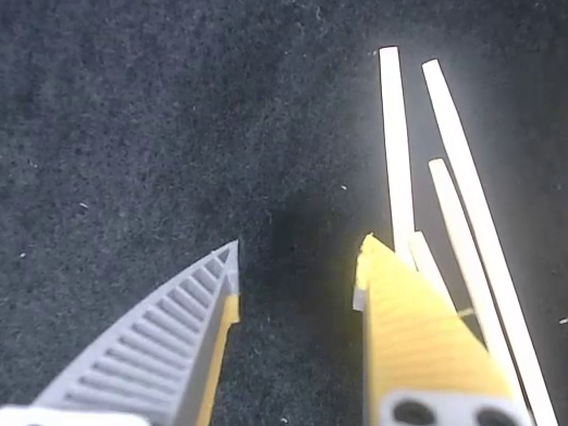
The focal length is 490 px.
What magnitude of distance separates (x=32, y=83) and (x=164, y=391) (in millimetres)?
90

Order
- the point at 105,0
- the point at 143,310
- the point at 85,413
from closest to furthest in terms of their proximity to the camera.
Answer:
the point at 85,413, the point at 143,310, the point at 105,0

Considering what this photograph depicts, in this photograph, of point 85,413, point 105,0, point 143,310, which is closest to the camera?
point 85,413

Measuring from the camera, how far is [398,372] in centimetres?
8.7

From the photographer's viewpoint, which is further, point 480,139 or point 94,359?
point 480,139

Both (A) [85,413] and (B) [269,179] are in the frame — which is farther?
(B) [269,179]

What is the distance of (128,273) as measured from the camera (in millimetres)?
138

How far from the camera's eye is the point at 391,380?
0.278 ft

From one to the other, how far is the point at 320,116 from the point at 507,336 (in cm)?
8.1

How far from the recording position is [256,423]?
0.145 meters

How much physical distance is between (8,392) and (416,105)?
138mm

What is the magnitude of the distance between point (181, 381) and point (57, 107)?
83mm

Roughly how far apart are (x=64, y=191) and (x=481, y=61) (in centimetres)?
11.6

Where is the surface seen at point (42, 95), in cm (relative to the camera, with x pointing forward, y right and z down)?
(13.0, -6.3, -3.1)

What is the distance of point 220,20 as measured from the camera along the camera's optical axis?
12.6cm

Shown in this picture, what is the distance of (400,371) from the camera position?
0.285 feet

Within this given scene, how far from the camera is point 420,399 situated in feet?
0.264

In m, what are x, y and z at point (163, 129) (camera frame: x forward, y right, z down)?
(0.131, -0.032, -0.022)

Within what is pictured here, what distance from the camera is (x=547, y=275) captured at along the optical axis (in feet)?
0.455

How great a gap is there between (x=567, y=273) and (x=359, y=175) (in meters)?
0.065

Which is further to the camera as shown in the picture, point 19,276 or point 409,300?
point 19,276

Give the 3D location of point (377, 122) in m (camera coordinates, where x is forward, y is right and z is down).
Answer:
(0.130, 0.025, -0.024)

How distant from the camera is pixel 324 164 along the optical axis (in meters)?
0.133
